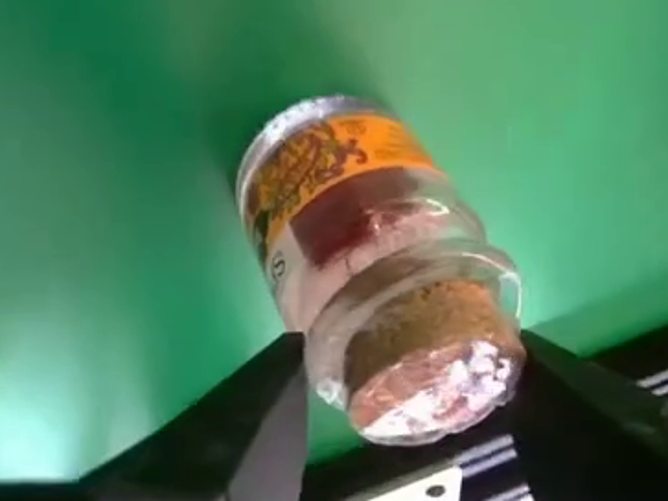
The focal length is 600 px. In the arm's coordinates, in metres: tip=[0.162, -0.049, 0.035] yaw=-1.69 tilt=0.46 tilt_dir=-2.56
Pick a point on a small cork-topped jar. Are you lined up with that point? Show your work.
Small cork-topped jar: pixel (370, 284)
Going straight down, the gripper lands at: (400, 367)
Offset right in the picture ≈ -0.007 m
Offset up in the picture ≈ 0.021 m
Picture right, in the arm's axes = (cos(yaw), sin(yaw)) = (cos(-1.69), sin(-1.69)) = (-0.119, -0.993)
Picture up, in the arm's axes = (-sin(yaw), cos(yaw)) = (0.993, -0.119)
Move = offset right * picture right + offset up * picture up = -0.007 * (-0.119, -0.993) + 0.021 * (0.993, -0.119) = (0.022, 0.004) m
Goal = tip + move = (0.162, -0.049) + (0.022, 0.004) = (0.184, -0.045) m
Distance to move = sqrt(0.022^2 + 0.004^2) = 0.022 m
Lined up (within 0.02 m)? 0.022 >= 0.02, so no
